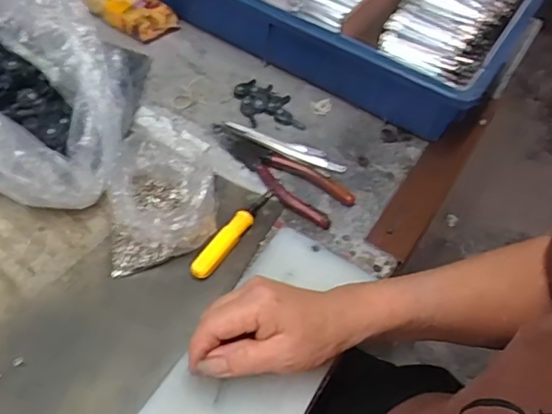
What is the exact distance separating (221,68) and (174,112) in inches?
3.50

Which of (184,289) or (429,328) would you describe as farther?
(184,289)

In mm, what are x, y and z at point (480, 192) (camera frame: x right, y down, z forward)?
(458, -31, 1249)

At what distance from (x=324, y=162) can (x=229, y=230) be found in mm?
128

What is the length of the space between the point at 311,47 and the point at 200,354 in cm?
32.9

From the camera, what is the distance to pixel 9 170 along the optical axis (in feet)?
1.376

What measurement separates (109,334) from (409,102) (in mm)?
331

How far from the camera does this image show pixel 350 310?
364 mm

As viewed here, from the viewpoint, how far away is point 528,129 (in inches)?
54.18

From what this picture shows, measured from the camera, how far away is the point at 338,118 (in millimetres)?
559

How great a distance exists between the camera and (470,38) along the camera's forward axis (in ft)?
1.913

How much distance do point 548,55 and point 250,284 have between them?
1.396m

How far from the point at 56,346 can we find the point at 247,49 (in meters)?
0.374

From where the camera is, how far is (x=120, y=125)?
1.514ft

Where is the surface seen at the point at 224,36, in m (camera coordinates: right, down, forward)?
(-0.057, -0.188, 0.608)

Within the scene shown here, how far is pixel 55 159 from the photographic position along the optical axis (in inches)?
16.26

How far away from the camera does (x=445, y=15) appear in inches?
23.20

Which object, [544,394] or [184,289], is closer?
[544,394]

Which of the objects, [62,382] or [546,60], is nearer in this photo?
[62,382]

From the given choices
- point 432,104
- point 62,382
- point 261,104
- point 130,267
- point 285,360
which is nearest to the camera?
point 285,360

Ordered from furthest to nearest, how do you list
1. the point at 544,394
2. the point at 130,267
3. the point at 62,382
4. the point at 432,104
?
the point at 432,104 > the point at 130,267 > the point at 62,382 > the point at 544,394

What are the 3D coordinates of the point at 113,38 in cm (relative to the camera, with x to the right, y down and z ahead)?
(-18.3, -18.9, 61.1)

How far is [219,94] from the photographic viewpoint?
1.841ft
